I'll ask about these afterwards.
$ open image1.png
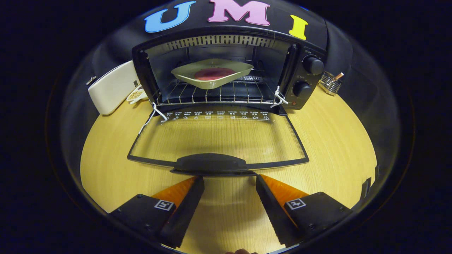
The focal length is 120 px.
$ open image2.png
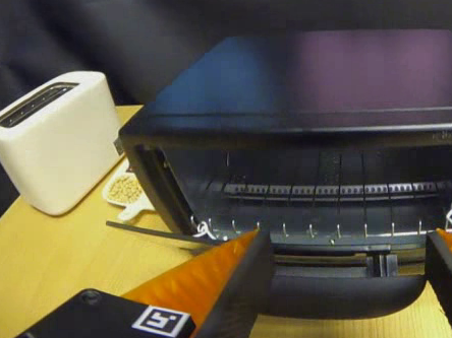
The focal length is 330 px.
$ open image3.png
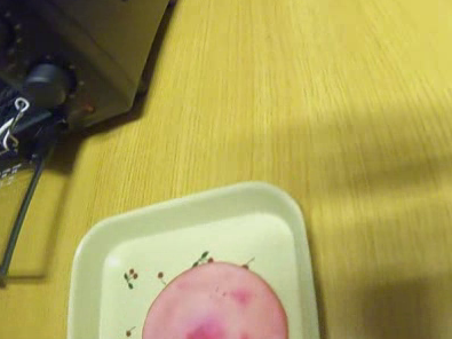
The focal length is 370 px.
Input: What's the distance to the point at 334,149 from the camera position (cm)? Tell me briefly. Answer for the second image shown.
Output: I'd say 17.8 centimeters.
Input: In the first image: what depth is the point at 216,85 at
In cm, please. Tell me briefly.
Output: The depth is 18.7 centimeters.
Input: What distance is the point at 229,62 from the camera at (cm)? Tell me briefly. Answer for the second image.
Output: Approximately 28.5 centimeters.
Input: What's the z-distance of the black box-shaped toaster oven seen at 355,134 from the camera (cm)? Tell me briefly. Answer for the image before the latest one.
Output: Roughly 16.8 centimeters from the viewpoint.
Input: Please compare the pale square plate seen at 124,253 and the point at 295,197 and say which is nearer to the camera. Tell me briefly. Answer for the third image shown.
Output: The point at 295,197 is nearer.
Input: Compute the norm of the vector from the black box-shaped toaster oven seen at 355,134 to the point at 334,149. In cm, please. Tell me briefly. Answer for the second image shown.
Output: Just about 1.6 centimeters.
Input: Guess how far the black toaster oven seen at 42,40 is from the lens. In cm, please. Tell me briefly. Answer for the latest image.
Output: Estimated at 21.8 centimeters.
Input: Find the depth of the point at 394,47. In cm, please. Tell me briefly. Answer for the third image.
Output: Around 22.2 centimeters.
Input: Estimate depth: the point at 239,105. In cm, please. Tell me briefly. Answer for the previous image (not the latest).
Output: The point at 239,105 sits about 21.3 centimeters away.
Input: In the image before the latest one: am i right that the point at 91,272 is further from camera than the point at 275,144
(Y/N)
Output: Y
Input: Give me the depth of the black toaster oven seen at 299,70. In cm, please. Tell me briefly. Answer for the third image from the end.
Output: 14.5 centimeters from the camera.
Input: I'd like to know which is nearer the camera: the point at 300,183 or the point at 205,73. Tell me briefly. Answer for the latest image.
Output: That would be the point at 300,183.
